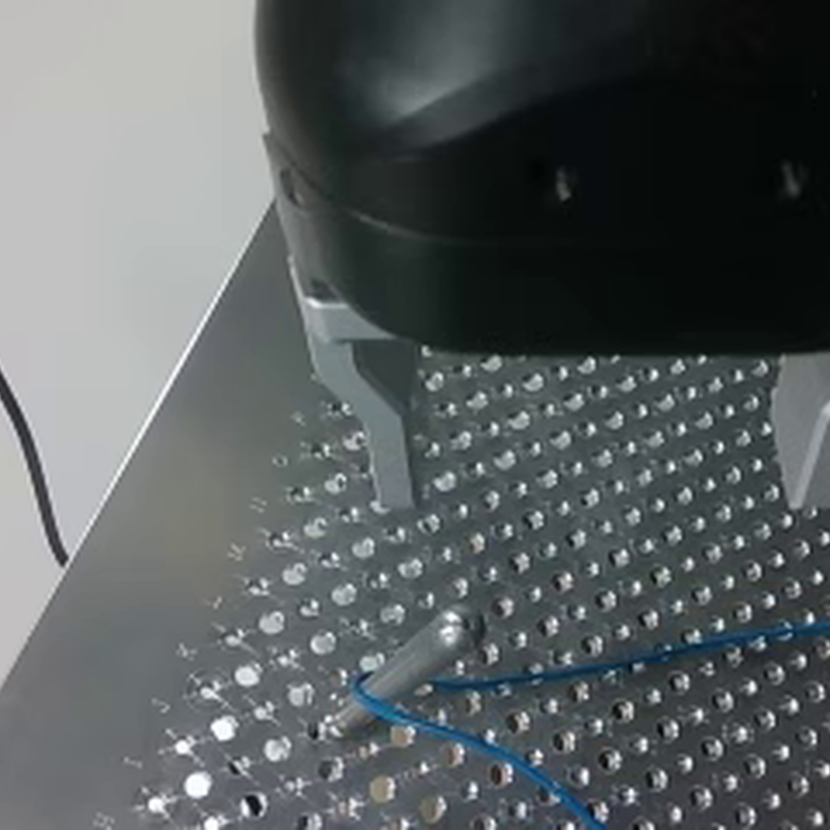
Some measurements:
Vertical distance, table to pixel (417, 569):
0mm
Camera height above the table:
394mm
